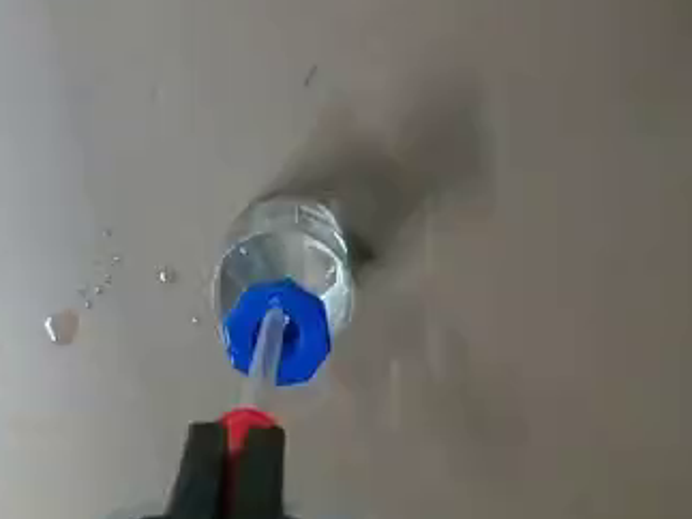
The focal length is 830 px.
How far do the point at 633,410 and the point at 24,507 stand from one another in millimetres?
298

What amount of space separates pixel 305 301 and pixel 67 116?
0.511 ft

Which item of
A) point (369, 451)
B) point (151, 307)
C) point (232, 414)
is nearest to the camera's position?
point (232, 414)

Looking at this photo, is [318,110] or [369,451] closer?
[318,110]

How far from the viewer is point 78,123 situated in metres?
0.36

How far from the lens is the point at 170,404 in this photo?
39.8 cm

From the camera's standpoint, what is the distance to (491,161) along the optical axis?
1.230 feet

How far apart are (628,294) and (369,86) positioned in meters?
0.15

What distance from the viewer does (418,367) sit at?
1.314 feet

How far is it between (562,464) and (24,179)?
11.32 inches

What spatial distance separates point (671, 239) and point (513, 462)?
13.0 centimetres

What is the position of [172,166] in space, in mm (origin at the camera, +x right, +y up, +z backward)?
(-78, 42, -366)

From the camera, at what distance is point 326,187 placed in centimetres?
37.3

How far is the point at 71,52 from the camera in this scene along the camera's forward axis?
0.35 meters

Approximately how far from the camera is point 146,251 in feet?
1.23

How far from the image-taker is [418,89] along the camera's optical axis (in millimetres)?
364

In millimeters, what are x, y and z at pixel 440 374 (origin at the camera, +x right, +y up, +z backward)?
(44, -53, -402)

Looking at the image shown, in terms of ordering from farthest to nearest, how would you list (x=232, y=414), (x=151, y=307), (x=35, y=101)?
(x=151, y=307), (x=35, y=101), (x=232, y=414)

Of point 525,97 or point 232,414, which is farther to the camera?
point 525,97

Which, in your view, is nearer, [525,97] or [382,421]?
[525,97]

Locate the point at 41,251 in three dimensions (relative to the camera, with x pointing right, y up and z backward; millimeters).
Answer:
(-140, 4, -373)

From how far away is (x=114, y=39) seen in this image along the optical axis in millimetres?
349

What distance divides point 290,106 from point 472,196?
0.09 metres
